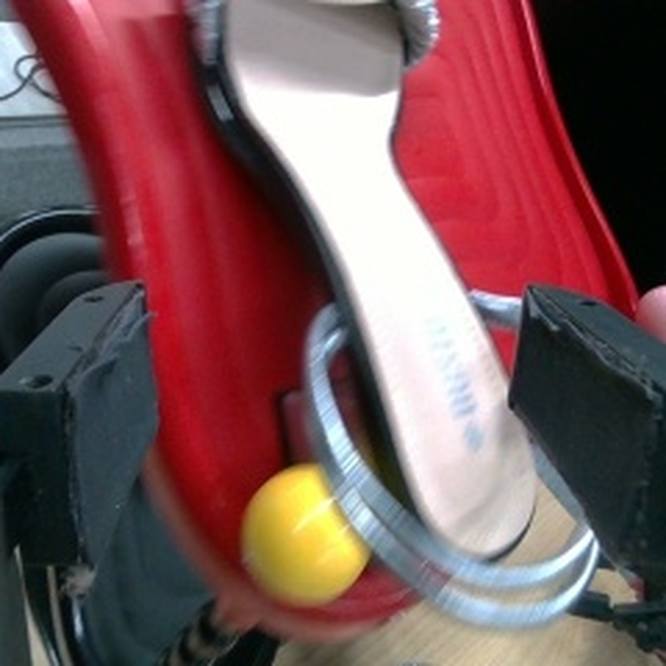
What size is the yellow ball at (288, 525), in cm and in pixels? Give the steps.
True size ≈ 3.1 cm
Opposite edges: (265, 484), (331, 600)
Size in pixels = √((331 - 265)² + (600 - 484)²) = 133 px
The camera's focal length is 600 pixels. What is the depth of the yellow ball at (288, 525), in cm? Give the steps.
Distance = focal length · true size / size in pixels = 600 · 3.1 / 133 = 14.0 cm
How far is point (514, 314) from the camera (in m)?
0.18
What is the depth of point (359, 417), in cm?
15.4
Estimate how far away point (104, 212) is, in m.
0.17
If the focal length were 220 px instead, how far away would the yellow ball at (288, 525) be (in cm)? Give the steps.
Distance = focal length · true size / size in pixels = 220 · 3.1 / 133 = 5.1 cm
